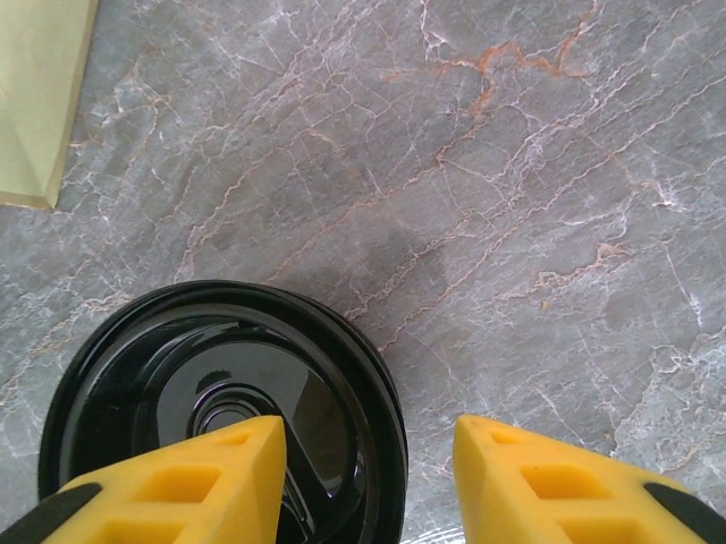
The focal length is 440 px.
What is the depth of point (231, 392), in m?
0.121
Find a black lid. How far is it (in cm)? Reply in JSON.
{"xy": [197, 357], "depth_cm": 12.2}
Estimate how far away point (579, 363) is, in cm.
16.3
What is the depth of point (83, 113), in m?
0.177
